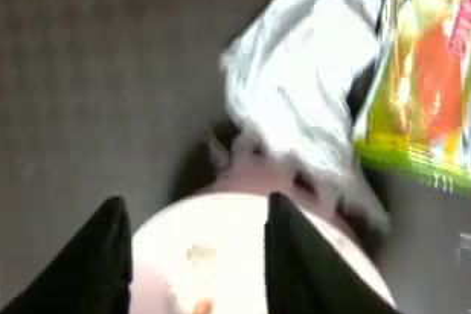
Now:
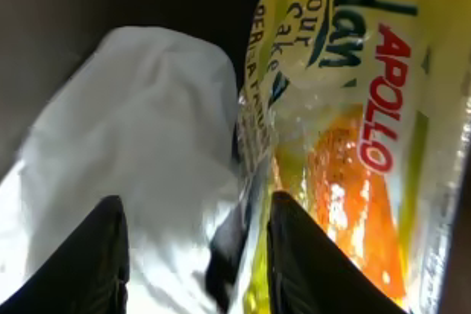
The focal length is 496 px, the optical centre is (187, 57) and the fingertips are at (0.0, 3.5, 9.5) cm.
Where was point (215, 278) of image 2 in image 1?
[351, 100]
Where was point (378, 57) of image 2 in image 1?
out of view
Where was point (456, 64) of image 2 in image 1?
out of view
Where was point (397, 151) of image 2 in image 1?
[469, 43]
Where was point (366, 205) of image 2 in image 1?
[446, 77]
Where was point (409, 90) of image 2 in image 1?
out of view
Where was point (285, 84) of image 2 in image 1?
out of view
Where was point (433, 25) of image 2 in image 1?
out of view
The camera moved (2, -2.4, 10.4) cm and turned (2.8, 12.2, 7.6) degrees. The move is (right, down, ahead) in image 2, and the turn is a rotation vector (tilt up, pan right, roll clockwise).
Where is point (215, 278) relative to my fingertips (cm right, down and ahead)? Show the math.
Same point in image 1: (351, 100)
Lens distortion: small
With the camera's turn undone = (351, 100) rotated by (-2.8, -12.2, -7.6) degrees = (246, 108)
Shift in y = 108 - 278 = -170 px
Pixels from centre = 108 - 57 = 51 px
Depth = (focal length * move down - pixels from centre * move ahead) / shift = (496 * (-2.4) - 51 * 10.4) / (-170) = (-1190.4 - 530.4) / (-170) = -1720.8 / (-170) = 10.1 cm
Right of the camera = (x - centre x) * depth / focal length = (215 - 187) * 10.1 / 496 = 0.6 cm
Down from the camera = (y - centre y) * depth / focal length = (278 - 57) * 10.1 / 496 = 4.5 cm
Offset = (right, down, depth) - fingertips = (0.6, 4.5, 10.1) - (0.0, 3.5, 9.5) = (0.6, 1.0, 0.6) cm
If I closed now, would that point be between the fingertips? maybe
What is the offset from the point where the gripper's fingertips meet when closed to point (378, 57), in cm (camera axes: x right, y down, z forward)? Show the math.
Same point in image 1: out of view, so can't triangulate
Estimated depth: about 9.6 cm
Right of the camera = (x - centre x) * depth / focal length = (378 - 187) * 9.6 / 496 = 3.7 cm
Down from the camera = (y - centre y) * depth / focal length = (57 - 57) * 9.6 / 496 = 0.0 cm
Offset = (right, down, depth) - fingertips = (3.7, 0.0, 9.6) - (0.0, 3.5, 9.5) = (3.7, -3.5, 0.1) cm
If I closed now, would that point be between the fingertips? no
